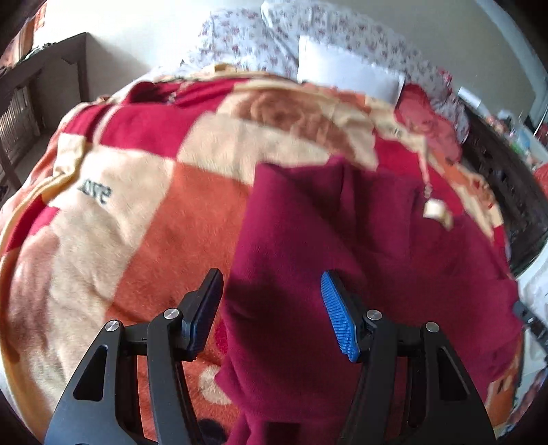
Guess how far the spot at (414,215) is from the lens. Give it in cm.
Somewhere near 17.9 cm.

distance from camera to the spot at (259,212) (cm)?
Maybe 12.8 cm.

Say the depth of the spot at (353,304). Give it in cm.
Depth: 8.4 cm.

What's the z-distance of the spot at (315,330) from the camera (cm)?
11.4 cm, roughly.

Need to know how much deeper the spot at (274,154) is than the spot at (142,245). Give it in cm.
About 4.4 cm further away.

What's the as-the-crow-flies distance from the spot at (414,215) to the spot at (274,154) (cm)?
Best guess: 15.5 cm.

Check whether the distance from the camera to the spot at (395,202) is below 30 cm.
Yes.

